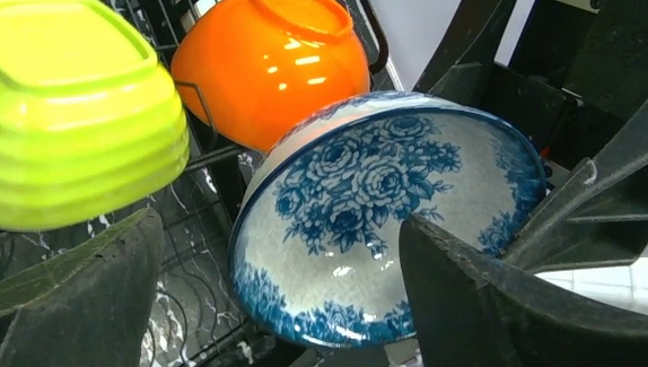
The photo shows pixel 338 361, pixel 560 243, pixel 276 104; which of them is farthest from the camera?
pixel 338 361

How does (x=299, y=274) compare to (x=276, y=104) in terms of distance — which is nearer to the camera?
(x=299, y=274)

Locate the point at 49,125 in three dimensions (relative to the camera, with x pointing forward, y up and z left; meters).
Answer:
(0.153, 0.019, 0.091)

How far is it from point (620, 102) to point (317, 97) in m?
0.131

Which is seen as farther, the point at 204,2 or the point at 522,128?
the point at 204,2

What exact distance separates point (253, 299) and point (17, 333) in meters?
0.124

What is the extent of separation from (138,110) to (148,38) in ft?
1.209

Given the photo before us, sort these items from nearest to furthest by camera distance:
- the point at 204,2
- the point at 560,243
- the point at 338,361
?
the point at 560,243 → the point at 204,2 → the point at 338,361

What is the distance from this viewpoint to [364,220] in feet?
0.678

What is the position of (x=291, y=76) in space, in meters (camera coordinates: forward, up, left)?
(0.234, 0.052, 0.016)

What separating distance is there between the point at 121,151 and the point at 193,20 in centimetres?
30.9

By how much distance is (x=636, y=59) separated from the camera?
8.01 inches

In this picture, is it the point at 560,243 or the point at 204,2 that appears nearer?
the point at 560,243

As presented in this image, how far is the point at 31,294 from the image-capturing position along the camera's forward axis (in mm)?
79

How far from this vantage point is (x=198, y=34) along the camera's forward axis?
0.243 metres

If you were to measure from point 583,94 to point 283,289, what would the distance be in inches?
6.07

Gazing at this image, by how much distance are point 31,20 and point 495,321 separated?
187mm

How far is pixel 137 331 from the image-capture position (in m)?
0.123

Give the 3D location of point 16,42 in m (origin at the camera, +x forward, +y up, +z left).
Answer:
(0.163, 0.050, 0.109)

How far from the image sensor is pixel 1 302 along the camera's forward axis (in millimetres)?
75

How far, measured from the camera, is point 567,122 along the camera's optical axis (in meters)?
0.232

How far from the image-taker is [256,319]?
190 millimetres

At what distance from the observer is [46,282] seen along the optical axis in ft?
0.280
